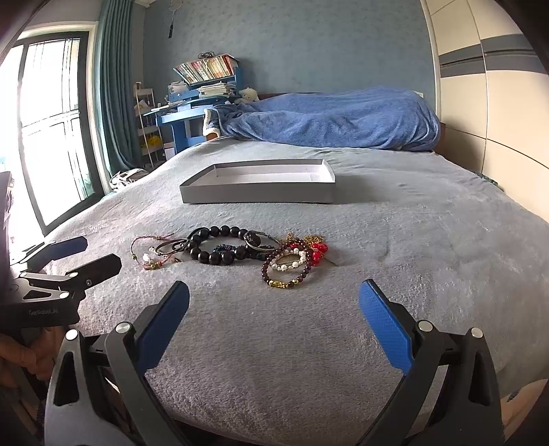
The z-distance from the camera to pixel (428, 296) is 15 centimetres.
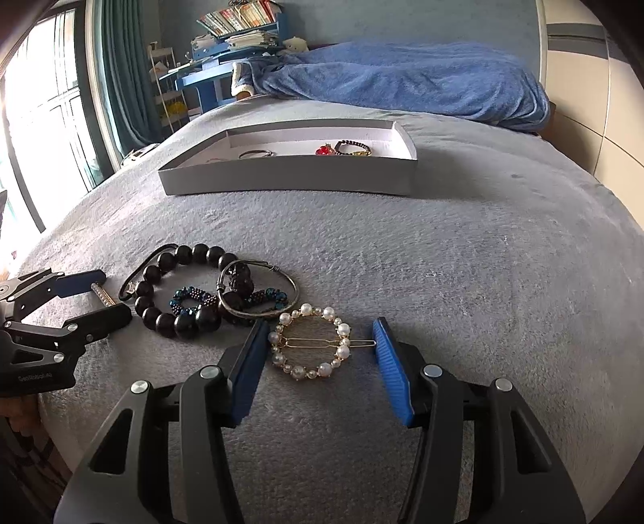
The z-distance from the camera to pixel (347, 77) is 80 centimetres.
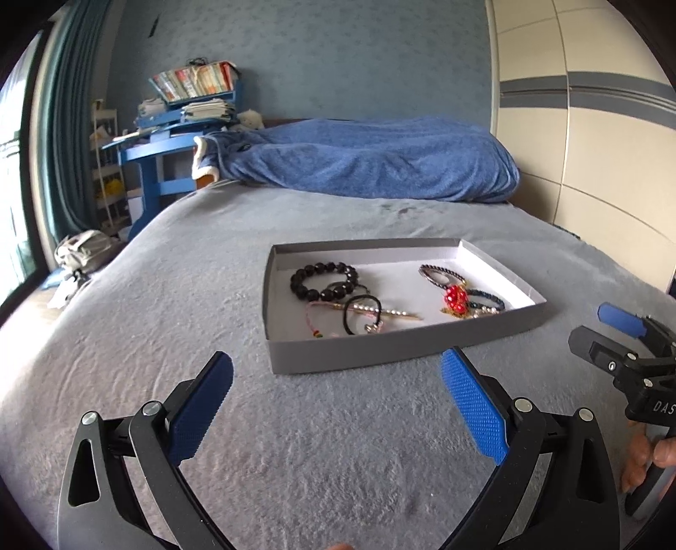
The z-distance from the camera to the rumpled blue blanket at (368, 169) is 93 centimetres.
